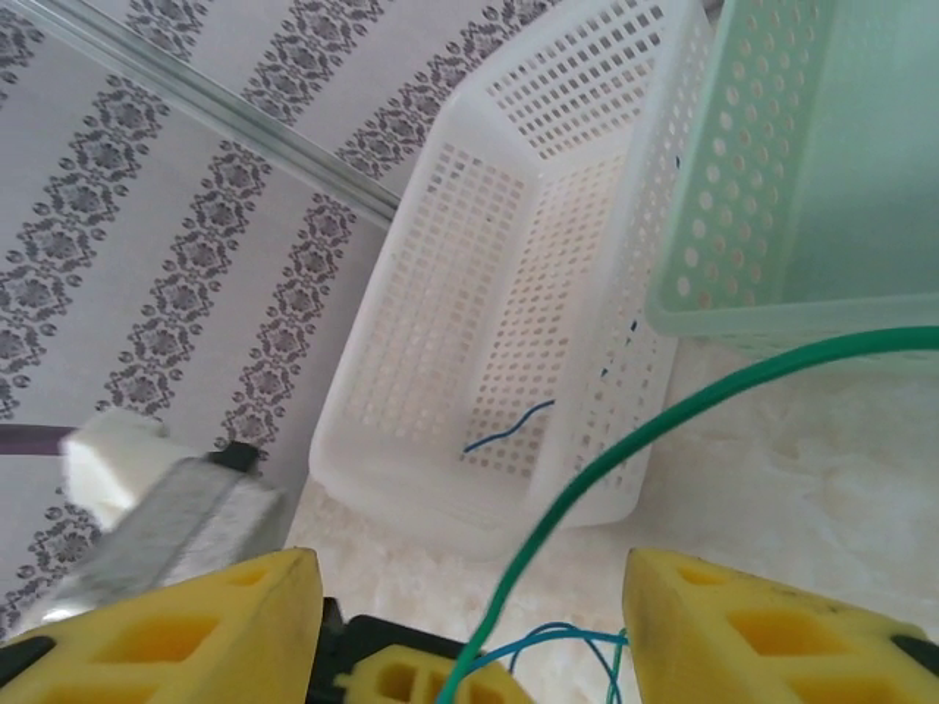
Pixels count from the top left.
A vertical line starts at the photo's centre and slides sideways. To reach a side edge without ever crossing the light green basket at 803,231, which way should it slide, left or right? left
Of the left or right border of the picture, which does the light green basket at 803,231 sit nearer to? right
